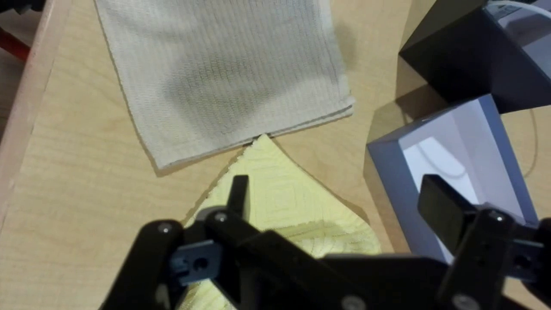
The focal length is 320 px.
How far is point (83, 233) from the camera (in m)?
0.270
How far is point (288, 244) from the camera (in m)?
0.090
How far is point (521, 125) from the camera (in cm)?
41.0
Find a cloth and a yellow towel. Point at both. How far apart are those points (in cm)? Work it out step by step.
Cloth: pixel (230, 65), depth ~ 30.4 cm
Yellow towel: pixel (295, 209), depth ~ 31.5 cm
Difference in the image plane ~ 15.4 cm
Depth difference = 31.5 - 30.4 = 1.1 cm
Straight-line distance = sqrt(difference in the image plane**2 + depth difference**2) = sqrt(15.4**2 + 1.1**2) = 15.4 cm
